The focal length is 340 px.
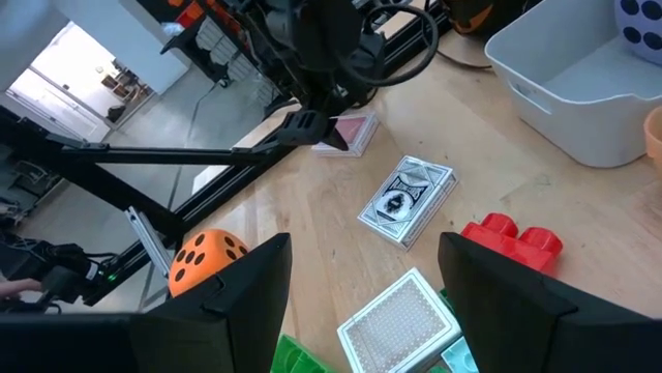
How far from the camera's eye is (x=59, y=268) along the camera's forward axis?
637mm

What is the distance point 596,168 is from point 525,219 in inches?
2.63

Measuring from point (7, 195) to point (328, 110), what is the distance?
5.506m

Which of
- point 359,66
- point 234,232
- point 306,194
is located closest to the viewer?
point 359,66

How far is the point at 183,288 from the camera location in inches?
14.81

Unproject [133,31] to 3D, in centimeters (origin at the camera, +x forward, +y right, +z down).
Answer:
(439.6, -264.4, -208.1)

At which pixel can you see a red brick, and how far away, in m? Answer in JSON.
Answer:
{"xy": [513, 238], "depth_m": 0.241}

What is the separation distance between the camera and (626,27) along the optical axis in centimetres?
28.1

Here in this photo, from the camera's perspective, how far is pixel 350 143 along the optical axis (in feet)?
1.504

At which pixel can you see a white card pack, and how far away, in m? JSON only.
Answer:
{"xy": [407, 200], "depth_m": 0.335}

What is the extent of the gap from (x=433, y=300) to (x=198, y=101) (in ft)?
14.606

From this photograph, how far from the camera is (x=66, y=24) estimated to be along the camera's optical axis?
162.05 inches

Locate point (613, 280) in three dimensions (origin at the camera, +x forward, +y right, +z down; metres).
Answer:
(0.216, 0.184, 0.060)

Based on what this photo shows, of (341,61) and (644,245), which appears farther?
(341,61)

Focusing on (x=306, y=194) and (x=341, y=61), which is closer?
(x=341, y=61)

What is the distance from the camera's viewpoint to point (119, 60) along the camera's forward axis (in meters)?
4.496

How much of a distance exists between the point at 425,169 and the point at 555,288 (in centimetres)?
28.4

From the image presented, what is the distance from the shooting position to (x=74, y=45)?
4.263m

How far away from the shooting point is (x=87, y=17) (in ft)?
13.661
